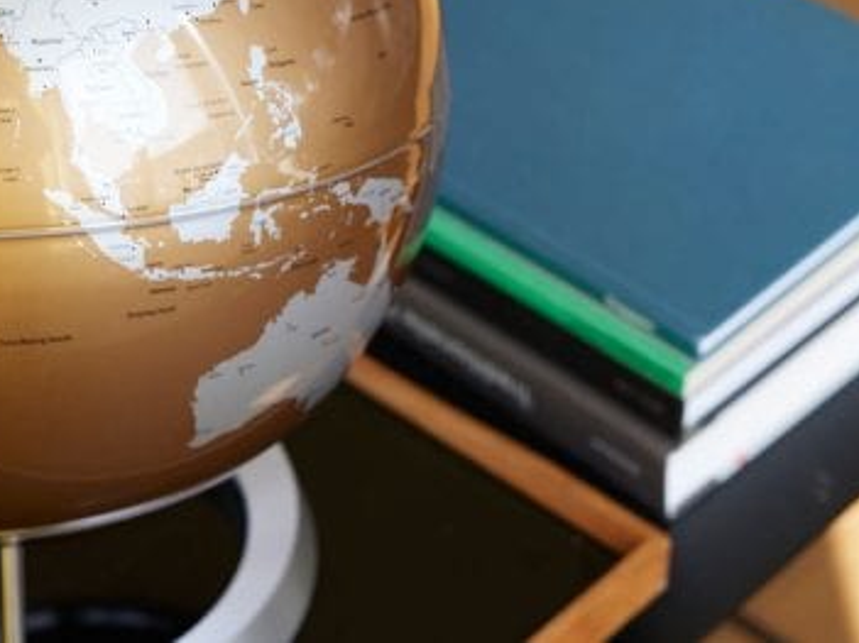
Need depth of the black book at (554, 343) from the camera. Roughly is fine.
1.2 metres.

